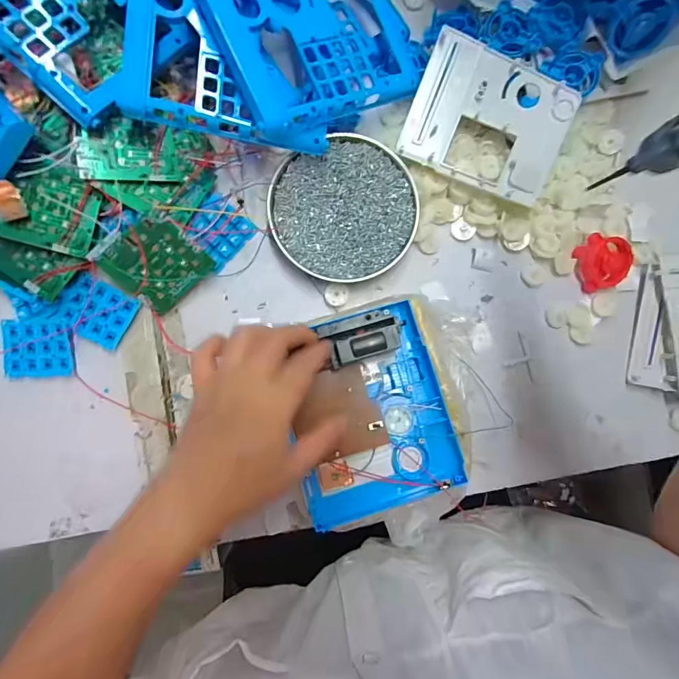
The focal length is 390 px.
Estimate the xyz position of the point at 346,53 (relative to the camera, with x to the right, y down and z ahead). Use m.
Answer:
(0.006, -0.246, 0.332)

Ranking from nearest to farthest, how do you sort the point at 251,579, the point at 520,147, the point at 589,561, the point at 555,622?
the point at 555,622
the point at 589,561
the point at 520,147
the point at 251,579

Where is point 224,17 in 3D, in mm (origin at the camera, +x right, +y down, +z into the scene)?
(-87, -244, 292)

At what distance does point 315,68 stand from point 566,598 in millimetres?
452

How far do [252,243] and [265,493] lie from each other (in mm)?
231

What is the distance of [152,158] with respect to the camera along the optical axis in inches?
12.98

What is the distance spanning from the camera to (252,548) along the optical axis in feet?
1.676

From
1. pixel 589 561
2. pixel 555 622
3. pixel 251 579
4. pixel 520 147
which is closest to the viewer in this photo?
pixel 555 622

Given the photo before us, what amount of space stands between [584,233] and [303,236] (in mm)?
278

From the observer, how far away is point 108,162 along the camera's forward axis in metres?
0.314

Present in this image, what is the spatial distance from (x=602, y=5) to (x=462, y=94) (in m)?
0.149

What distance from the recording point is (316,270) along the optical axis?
1.194 ft

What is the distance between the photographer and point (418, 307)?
13.57 inches

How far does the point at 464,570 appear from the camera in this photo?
1.003ft

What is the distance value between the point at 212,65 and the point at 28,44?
129 mm

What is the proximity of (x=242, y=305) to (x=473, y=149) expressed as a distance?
27.2 centimetres

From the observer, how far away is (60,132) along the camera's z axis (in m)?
0.318

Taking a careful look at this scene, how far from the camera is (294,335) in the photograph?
284 mm

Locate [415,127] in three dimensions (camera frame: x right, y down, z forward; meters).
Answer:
(0.072, -0.200, 0.365)

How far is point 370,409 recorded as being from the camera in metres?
0.331

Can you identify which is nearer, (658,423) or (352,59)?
(352,59)

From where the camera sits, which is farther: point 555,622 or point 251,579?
point 251,579

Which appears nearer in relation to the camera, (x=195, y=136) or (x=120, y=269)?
(x=120, y=269)
